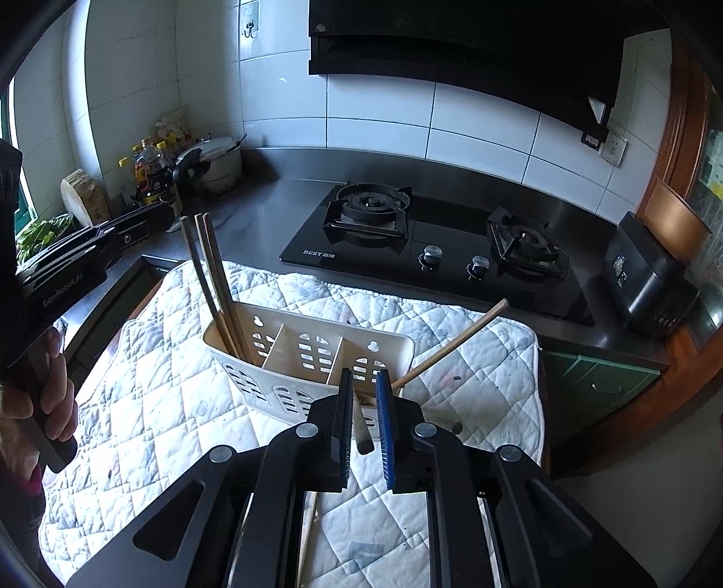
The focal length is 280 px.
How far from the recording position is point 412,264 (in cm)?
58.8

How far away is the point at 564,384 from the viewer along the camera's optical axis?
1.809ft

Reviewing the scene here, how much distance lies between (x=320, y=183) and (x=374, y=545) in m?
0.95

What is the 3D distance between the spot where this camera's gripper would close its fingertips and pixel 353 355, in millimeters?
149

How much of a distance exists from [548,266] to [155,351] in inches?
34.59

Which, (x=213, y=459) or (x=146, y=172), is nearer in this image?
(x=213, y=459)

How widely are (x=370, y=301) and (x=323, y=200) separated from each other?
0.45 metres

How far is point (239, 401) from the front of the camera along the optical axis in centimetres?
34.0

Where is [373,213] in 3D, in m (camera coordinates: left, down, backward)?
(-0.030, -0.226, -0.641)

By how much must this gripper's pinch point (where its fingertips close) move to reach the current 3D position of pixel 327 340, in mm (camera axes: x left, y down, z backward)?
(34, -4, -146)

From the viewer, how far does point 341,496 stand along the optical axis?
0.27 meters

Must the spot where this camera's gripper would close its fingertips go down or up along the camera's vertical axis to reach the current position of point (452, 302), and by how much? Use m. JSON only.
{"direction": "up", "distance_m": 0.047}

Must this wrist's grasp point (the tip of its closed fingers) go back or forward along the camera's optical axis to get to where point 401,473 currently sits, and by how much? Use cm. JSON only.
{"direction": "back", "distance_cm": 6.2}

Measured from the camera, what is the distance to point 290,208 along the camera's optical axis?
74.2 centimetres

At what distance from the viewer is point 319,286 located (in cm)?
48.7

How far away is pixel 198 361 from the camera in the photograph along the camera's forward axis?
37.5 centimetres

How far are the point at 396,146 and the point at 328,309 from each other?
0.63 meters

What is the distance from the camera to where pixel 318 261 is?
0.58 meters

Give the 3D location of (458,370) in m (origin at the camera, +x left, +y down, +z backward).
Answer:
(-0.144, 0.092, -0.384)

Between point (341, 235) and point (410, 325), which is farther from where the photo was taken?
point (341, 235)

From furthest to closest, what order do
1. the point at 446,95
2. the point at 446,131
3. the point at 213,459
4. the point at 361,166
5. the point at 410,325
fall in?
the point at 361,166 > the point at 446,131 > the point at 446,95 > the point at 410,325 > the point at 213,459

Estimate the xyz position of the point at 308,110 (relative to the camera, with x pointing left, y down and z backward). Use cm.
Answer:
(17.1, -64.7, -73.5)

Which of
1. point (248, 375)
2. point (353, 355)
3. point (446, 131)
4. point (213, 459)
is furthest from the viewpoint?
point (446, 131)

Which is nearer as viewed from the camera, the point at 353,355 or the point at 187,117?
the point at 353,355

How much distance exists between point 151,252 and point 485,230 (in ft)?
3.12

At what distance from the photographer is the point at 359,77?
0.62 m

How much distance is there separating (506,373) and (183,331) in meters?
0.53
